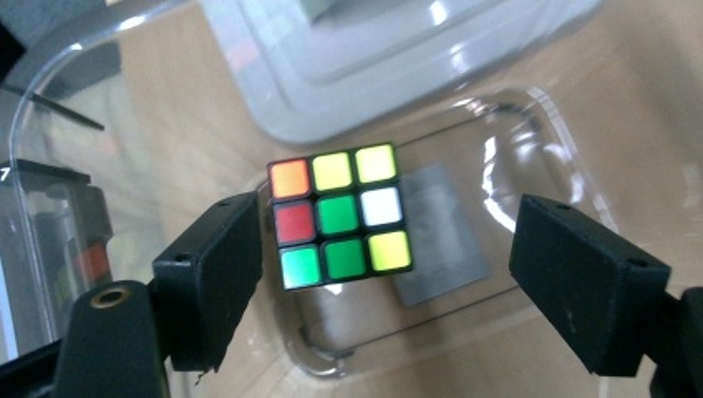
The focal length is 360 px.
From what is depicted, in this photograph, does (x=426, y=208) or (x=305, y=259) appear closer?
(x=305, y=259)

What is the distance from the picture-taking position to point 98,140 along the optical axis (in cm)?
23.4

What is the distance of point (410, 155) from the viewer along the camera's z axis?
217 millimetres

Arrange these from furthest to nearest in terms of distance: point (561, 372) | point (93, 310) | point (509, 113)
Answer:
point (509, 113) > point (561, 372) > point (93, 310)

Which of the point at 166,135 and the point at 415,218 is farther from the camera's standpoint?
the point at 166,135

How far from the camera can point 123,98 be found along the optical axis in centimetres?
23.8

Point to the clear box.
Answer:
(529,116)

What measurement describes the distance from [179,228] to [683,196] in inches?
11.60

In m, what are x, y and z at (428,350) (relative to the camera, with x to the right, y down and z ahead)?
(0.043, 0.084, 0.198)

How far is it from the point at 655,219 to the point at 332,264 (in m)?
0.187

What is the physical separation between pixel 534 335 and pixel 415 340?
0.213ft

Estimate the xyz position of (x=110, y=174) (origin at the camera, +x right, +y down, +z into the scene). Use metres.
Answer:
(-0.154, -0.015, 0.230)

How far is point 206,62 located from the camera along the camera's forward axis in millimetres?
239

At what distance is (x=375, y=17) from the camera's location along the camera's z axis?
0.771 ft

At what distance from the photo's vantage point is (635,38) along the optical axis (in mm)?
220

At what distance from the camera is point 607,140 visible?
21.1 cm

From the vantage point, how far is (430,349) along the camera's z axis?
0.199m

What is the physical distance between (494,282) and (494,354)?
0.038m
